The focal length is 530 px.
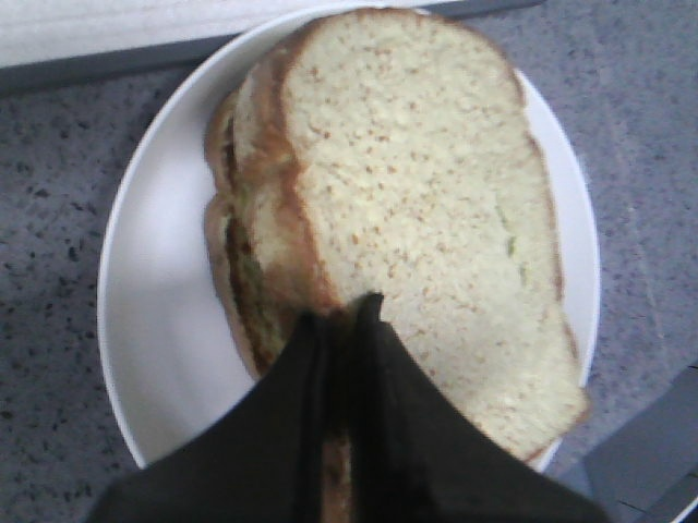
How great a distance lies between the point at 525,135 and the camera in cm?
17.0

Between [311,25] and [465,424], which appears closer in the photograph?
[465,424]

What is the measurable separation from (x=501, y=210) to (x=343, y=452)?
0.088 meters

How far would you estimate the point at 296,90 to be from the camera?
13.1 centimetres

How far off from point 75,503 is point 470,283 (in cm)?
12.4

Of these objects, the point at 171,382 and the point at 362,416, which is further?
the point at 171,382

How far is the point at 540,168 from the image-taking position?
17.3 centimetres

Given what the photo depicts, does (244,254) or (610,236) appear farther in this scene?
(610,236)

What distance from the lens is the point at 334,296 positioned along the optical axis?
125 millimetres

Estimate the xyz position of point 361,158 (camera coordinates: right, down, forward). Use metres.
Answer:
(0.003, -0.020, 0.138)

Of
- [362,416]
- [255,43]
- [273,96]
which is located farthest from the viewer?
[255,43]

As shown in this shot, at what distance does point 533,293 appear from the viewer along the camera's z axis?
0.170 m

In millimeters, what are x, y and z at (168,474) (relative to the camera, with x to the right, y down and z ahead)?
(-20, 27, 60)

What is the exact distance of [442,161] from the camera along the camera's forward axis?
0.153m

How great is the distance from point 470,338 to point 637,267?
151mm

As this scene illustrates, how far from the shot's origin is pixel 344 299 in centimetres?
12.9

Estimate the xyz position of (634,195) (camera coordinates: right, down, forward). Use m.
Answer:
(0.139, -0.020, 0.263)

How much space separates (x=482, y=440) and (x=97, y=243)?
0.393 ft

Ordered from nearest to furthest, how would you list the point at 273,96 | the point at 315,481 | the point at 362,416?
the point at 315,481, the point at 362,416, the point at 273,96

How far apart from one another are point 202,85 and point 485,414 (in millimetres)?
123

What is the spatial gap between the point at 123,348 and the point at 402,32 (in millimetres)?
113

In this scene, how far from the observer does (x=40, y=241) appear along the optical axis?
14.4 cm

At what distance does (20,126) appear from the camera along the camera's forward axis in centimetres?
14.2
